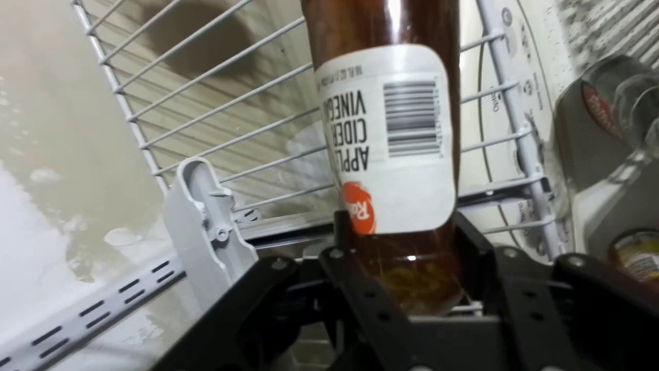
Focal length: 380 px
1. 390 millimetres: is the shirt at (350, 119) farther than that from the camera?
not found
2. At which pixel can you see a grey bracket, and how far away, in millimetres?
(198, 216), 274 millimetres
